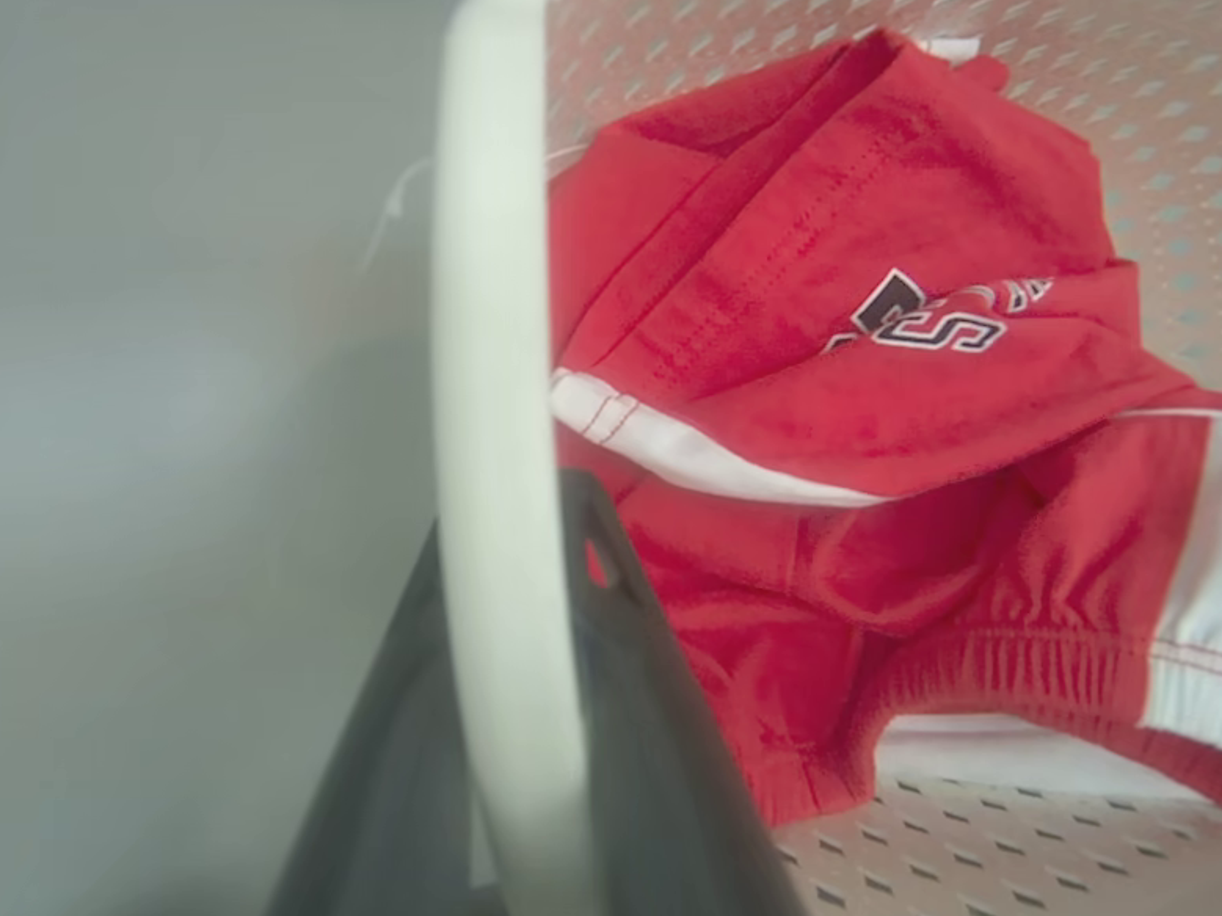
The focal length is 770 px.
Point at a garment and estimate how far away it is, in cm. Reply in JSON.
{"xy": [869, 383], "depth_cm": 19.0}
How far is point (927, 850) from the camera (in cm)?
19.1
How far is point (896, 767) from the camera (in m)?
0.216
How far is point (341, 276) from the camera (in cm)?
23.6
